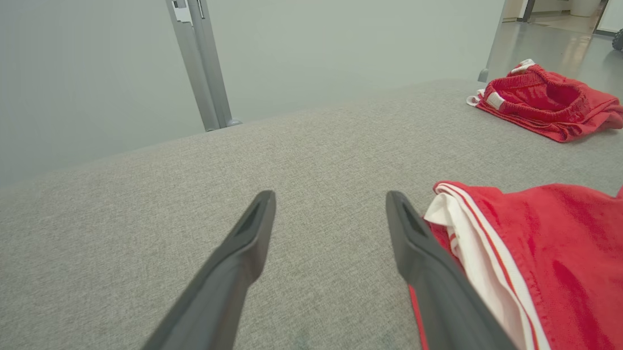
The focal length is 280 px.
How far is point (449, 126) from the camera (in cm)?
34.8
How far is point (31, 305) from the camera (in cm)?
15.8
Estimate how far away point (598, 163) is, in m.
0.291
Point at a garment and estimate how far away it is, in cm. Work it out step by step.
Location: (538, 98)
Opposite edges: (538, 133), (562, 76)
Span in the image = √((562 - 538)² + (133 - 76)²) = 62 px
Actual span ≈ 7.8 cm
Distance from the camera = focal length · actual span / span in the image = 280 · 7.8 / 62 = 35.2 cm
